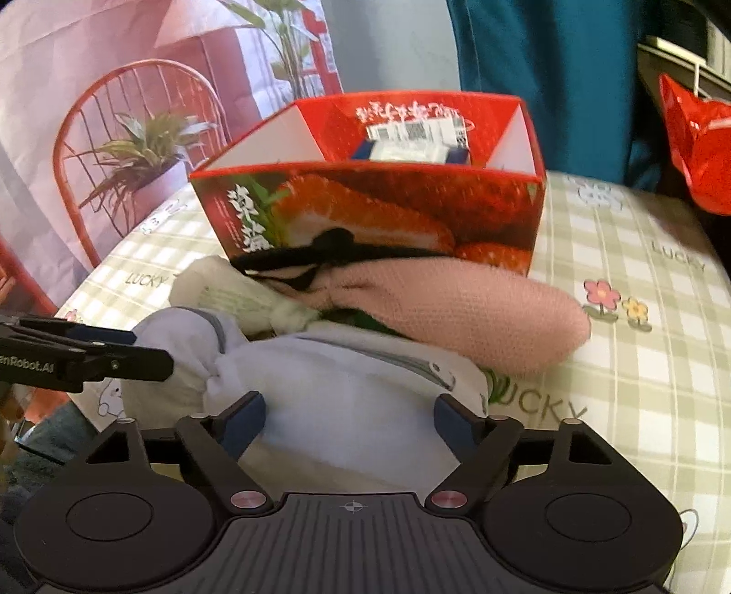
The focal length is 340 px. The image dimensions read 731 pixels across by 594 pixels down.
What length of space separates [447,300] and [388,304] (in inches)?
1.47

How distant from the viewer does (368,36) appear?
4.732ft

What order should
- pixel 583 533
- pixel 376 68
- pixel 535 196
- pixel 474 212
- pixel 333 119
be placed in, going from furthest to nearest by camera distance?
pixel 376 68 → pixel 333 119 → pixel 474 212 → pixel 535 196 → pixel 583 533

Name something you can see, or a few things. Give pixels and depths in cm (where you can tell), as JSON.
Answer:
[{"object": "pink knit cloth", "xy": [480, 311], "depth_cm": 19.5}, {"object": "blue-and-white packet", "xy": [415, 146], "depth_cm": 36.5}, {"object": "table", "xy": [640, 365], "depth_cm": 20.6}, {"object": "red plastic bag", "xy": [694, 146]}, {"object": "potted plant", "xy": [136, 155], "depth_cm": 50.3}, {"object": "pale lilac garment", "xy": [338, 392]}]

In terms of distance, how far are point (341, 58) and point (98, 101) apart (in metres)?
1.71

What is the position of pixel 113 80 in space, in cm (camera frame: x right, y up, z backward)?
(-42.4, 43.1, -38.6)

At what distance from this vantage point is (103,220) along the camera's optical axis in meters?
0.49

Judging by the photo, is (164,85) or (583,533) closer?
(583,533)

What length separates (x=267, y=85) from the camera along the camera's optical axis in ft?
2.33

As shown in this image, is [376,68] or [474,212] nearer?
[474,212]

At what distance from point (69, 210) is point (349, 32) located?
1836 mm

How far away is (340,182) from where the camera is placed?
0.764 feet

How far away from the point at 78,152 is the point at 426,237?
0.59 metres

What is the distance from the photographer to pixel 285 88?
766mm

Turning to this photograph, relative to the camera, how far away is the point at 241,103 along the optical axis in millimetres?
672

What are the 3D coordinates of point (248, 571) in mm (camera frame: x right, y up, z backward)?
(-15, -37, -39)

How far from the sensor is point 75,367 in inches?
4.95

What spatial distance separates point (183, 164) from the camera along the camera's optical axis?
0.61 m
